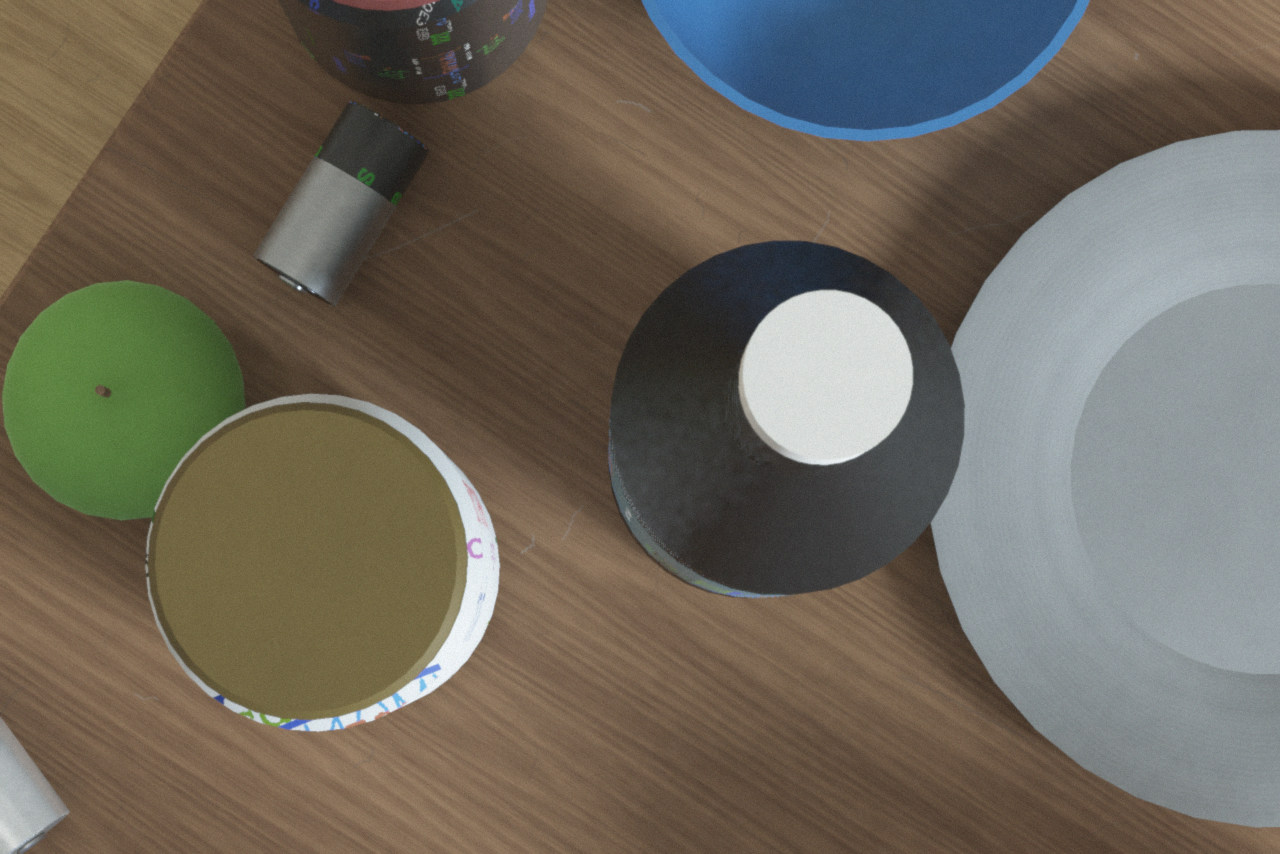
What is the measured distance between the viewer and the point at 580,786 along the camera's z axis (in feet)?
2.727

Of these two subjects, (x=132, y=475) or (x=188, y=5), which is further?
(x=188, y=5)

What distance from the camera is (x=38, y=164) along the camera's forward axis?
164.7cm

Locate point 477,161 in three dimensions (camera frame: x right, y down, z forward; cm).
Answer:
(-4.5, -7.3, 84.1)

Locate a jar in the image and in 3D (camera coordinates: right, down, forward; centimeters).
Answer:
(320, 563), at (-7.3, 3.1, 69.3)

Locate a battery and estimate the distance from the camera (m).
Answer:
(341, 203), 0.814 m

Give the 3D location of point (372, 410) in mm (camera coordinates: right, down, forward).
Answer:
(-63, -4, 714)

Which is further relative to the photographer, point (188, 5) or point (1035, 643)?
point (188, 5)

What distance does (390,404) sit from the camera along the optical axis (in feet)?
2.746

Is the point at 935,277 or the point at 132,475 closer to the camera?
the point at 132,475

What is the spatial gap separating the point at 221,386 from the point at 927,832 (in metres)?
0.227

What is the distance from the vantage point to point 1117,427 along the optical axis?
835 millimetres

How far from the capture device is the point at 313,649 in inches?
27.24

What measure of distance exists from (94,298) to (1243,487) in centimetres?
31.4

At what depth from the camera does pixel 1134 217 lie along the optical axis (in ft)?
2.720

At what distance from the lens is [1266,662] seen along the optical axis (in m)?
0.832

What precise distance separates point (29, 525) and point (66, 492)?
47 mm

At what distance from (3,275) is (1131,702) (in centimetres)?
96.1

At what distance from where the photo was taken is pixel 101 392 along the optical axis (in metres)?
0.768
